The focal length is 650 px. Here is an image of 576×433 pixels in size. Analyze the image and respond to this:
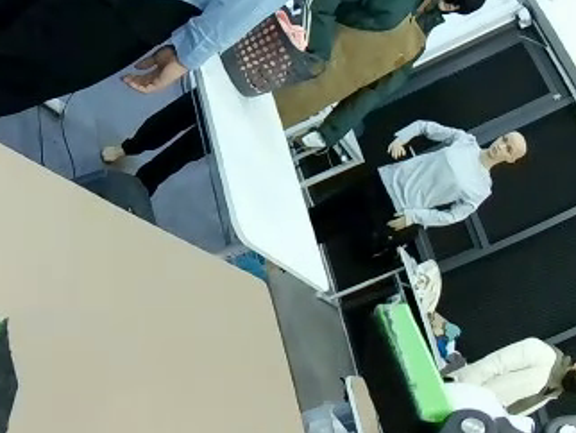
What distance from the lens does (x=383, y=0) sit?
2.200m

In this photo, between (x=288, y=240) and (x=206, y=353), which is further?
(x=288, y=240)

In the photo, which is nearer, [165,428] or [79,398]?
[79,398]

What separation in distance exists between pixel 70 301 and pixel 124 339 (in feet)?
0.336

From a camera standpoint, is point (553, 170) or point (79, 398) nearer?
point (79, 398)

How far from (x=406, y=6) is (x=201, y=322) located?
5.454ft

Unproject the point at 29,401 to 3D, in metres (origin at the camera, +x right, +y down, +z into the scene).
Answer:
(-0.244, 0.185, 0.578)

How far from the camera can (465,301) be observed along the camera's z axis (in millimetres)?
4959

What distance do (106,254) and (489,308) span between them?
4473 mm

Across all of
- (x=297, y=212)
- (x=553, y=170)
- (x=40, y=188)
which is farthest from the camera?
(x=553, y=170)

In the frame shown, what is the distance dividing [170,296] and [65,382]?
1.003ft

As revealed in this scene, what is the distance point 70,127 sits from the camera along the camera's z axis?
8.016 ft

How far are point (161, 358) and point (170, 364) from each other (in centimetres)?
2.0

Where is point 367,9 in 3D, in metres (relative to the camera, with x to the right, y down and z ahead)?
(0.295, -0.722, 2.209)

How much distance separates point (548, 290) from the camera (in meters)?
4.690

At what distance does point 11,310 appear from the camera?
1.976ft

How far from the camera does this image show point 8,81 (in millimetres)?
1192

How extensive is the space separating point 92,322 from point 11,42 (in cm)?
70.7

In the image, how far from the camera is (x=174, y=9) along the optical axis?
115.4 centimetres

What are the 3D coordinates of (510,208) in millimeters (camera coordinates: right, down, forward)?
(1813, -36, 5078)

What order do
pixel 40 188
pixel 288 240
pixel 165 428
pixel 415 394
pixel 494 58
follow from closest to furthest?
pixel 415 394
pixel 40 188
pixel 165 428
pixel 288 240
pixel 494 58

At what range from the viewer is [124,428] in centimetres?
70.3

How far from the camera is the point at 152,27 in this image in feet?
3.846
